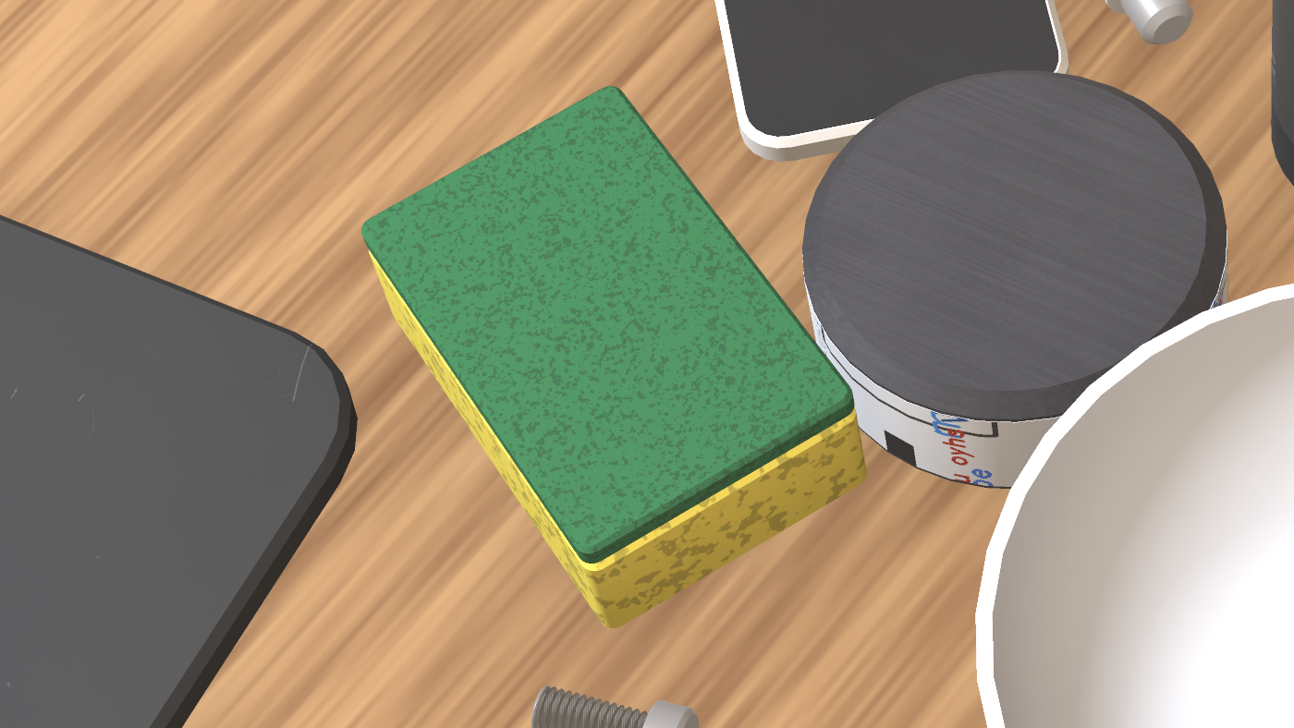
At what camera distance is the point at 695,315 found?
670 millimetres

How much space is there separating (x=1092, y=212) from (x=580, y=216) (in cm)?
10.4

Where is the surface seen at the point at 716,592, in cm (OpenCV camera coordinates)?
(1.4, 4.6, 67.4)

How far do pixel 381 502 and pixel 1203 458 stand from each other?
6.75 inches

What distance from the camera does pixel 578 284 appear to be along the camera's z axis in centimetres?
67.8

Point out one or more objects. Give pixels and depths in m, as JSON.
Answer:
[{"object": "sponge", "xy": [616, 355], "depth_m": 0.668}]

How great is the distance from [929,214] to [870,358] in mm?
35

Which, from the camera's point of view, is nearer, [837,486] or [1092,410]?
[1092,410]

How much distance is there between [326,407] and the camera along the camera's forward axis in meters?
0.70

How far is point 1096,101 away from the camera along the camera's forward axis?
68.2cm

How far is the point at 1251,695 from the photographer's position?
0.64 meters

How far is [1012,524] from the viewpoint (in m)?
0.61

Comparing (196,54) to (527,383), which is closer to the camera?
(527,383)

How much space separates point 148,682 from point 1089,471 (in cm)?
19.3

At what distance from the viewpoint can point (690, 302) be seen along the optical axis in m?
0.67

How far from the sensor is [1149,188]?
669 mm

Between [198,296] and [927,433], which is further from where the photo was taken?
[198,296]

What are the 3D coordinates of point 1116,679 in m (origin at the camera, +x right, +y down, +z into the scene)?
(0.089, 0.060, 0.635)
